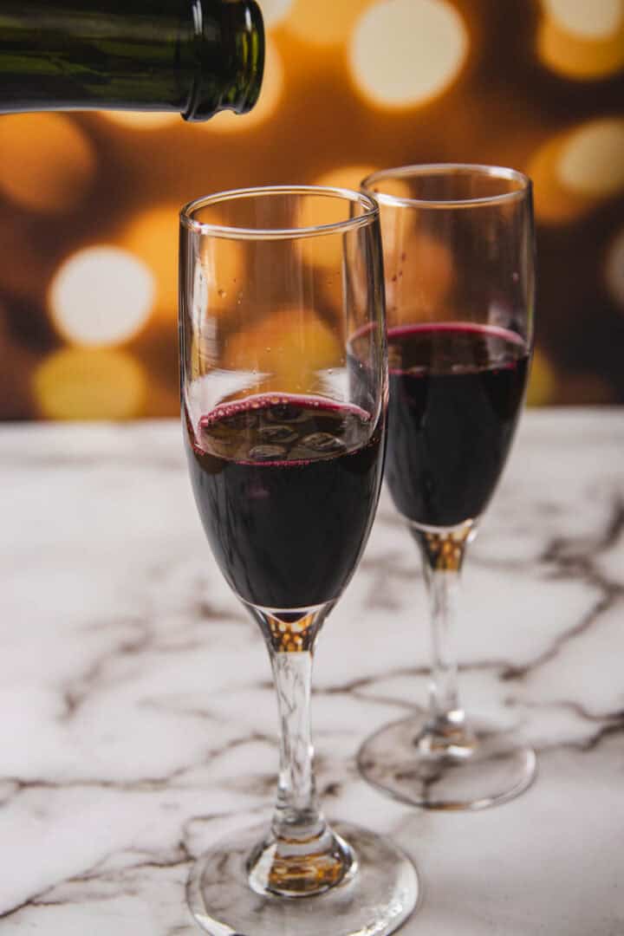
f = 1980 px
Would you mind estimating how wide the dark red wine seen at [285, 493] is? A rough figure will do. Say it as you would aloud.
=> six centimetres
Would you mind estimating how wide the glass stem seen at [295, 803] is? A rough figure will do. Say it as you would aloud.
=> one centimetre
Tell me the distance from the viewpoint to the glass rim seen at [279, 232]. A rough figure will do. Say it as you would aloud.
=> forty-nine centimetres
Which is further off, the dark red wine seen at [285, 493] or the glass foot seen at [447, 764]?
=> the glass foot
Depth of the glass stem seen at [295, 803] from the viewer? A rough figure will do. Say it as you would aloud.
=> fifty-seven centimetres
